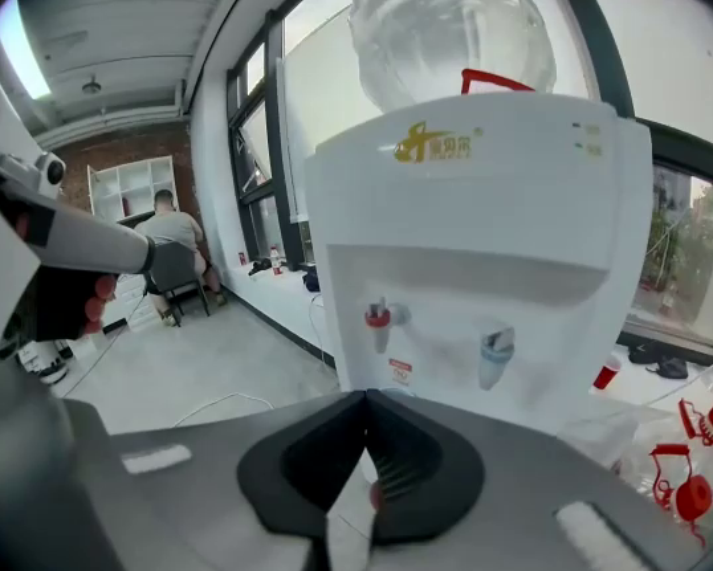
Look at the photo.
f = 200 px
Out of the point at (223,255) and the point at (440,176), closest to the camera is the point at (440,176).
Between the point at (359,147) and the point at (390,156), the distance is 1.2 inches.
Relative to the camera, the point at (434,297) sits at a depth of 7.5 inches.
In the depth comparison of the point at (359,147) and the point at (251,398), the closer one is the point at (359,147).
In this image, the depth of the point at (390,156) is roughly 5.2 inches.
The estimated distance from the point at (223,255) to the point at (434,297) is 91.7 inches.
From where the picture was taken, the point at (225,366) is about 44.0 inches away.
